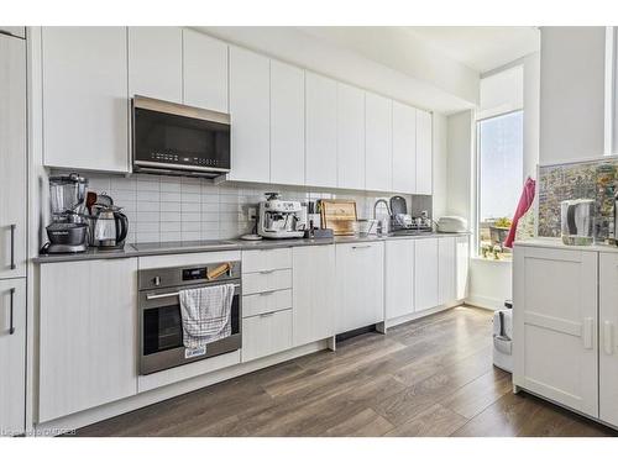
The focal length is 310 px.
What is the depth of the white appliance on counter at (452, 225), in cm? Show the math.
Opposite edges: (436, 224), (467, 224)
Physical span ~ 37.5 cm
Apparent span = 467 - 436 = 31 px
Depth = focal length * physical span / apparent span = 310 * 37.5 / 31 = 375.0 cm
